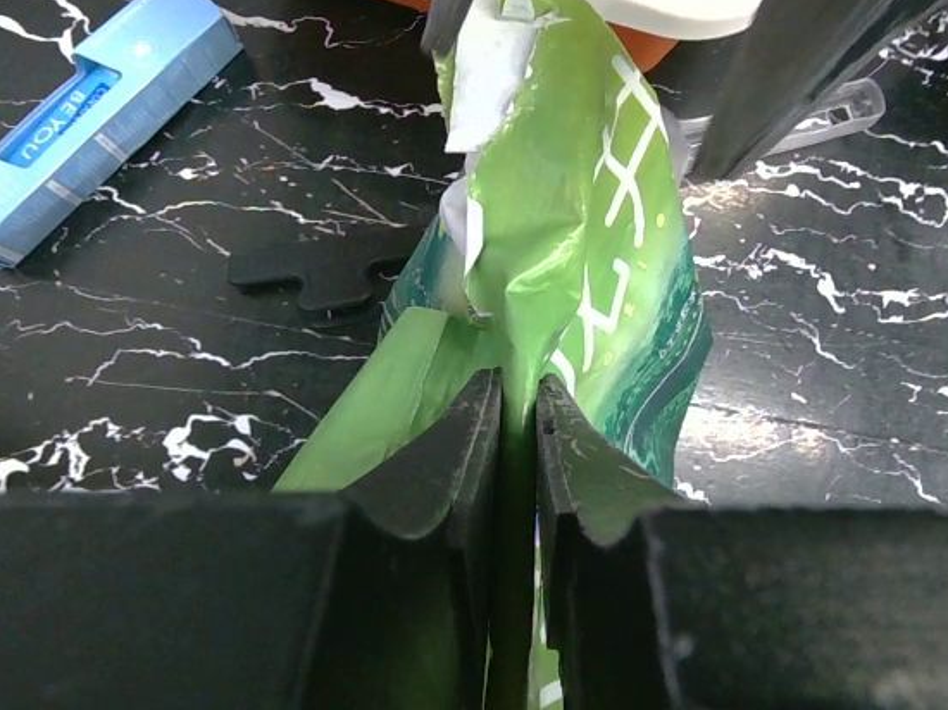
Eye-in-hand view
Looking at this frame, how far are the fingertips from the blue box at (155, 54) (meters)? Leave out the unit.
0.280

